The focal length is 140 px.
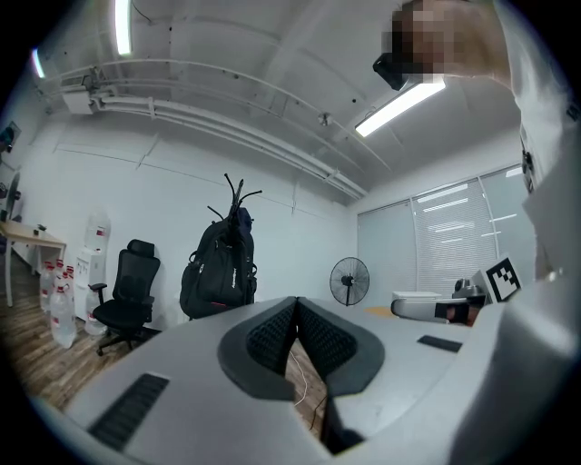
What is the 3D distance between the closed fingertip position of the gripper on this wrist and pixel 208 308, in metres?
0.577

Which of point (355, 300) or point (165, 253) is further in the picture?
point (355, 300)

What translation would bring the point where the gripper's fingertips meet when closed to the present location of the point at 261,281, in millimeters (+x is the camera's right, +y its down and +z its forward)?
(-429, 636, 1690)

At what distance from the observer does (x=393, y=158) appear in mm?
2063

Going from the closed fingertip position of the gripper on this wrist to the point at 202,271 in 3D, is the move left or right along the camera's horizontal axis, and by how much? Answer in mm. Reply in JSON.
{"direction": "left", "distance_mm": 404}

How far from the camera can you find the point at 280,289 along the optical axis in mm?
1903

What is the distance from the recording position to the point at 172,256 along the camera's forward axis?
1302mm

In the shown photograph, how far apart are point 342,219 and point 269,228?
1609mm

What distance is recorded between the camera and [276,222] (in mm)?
2051

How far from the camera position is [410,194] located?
1.753 metres

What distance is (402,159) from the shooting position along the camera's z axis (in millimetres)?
1911

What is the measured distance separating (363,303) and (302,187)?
92.43 inches

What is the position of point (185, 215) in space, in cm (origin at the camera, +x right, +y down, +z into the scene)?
(-132.4, -19.2, 144.4)

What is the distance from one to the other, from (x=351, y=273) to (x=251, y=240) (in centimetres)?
204.2

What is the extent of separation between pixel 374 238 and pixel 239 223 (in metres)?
2.278

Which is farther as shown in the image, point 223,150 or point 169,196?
point 223,150

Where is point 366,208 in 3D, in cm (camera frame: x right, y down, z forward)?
(143.4, -44.2, 245.7)

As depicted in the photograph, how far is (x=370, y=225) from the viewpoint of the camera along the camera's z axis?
232.3cm

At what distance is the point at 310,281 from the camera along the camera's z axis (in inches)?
84.33

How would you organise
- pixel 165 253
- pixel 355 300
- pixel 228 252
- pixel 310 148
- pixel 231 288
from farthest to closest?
1. pixel 310 148
2. pixel 355 300
3. pixel 165 253
4. pixel 228 252
5. pixel 231 288

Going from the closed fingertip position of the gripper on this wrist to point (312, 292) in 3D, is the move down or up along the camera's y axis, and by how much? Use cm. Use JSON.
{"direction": "down", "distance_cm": 96.3}

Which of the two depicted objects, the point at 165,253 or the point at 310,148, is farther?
the point at 310,148

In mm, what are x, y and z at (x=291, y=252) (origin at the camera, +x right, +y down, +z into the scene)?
(-9, 335, 2079)

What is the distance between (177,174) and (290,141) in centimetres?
194.3

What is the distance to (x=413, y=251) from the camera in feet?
5.262

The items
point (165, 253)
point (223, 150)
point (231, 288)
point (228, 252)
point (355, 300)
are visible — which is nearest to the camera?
point (231, 288)

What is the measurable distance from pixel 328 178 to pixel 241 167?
1.392m
